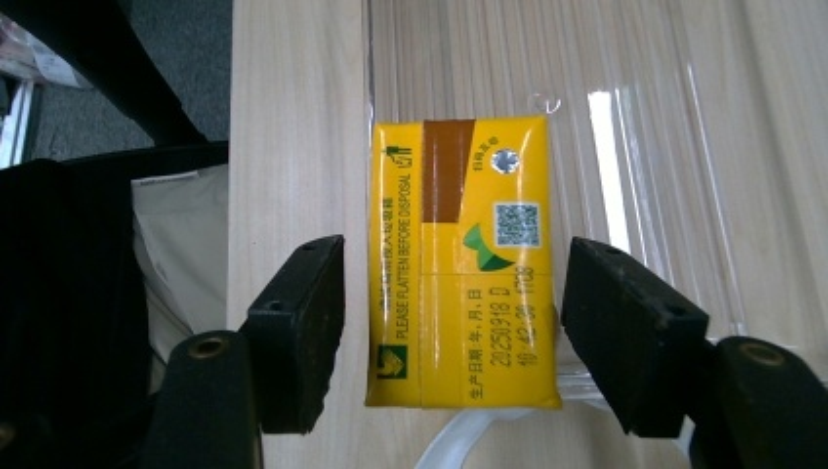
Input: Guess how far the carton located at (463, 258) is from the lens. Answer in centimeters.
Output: 8.9
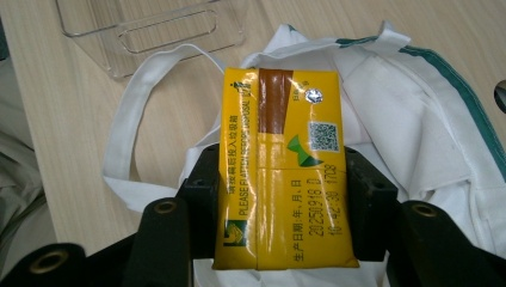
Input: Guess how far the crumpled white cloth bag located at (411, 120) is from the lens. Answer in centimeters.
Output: 24.5
